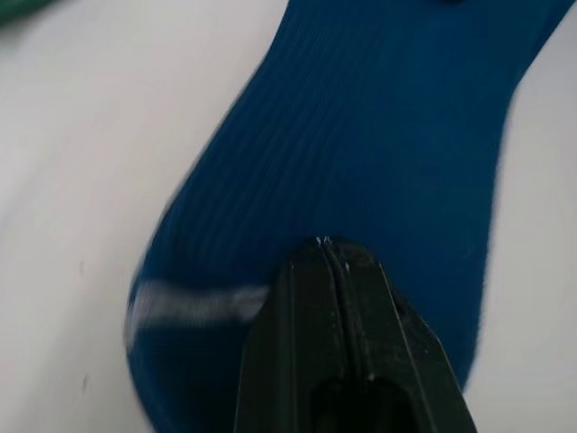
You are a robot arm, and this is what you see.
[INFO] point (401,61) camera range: 12.2 centimetres
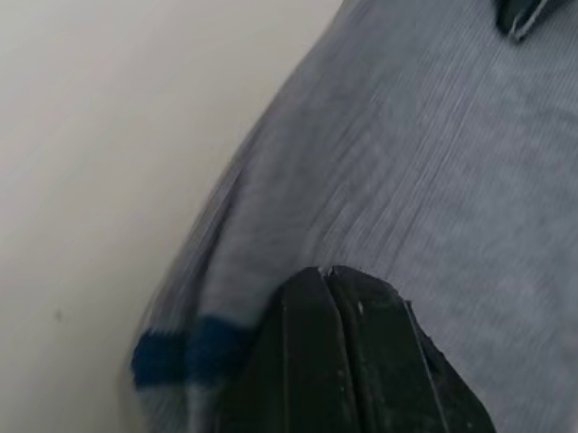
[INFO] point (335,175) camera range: 10.8 centimetres
